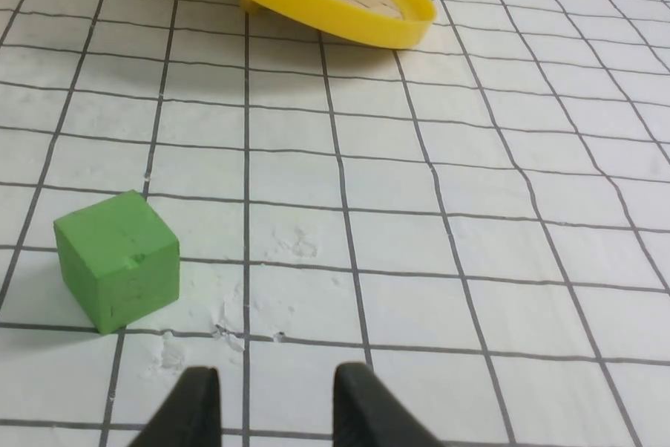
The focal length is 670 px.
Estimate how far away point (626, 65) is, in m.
0.446
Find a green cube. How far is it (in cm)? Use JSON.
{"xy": [117, 242], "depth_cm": 24.1}
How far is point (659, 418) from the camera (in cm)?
25.0
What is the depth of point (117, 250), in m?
0.238
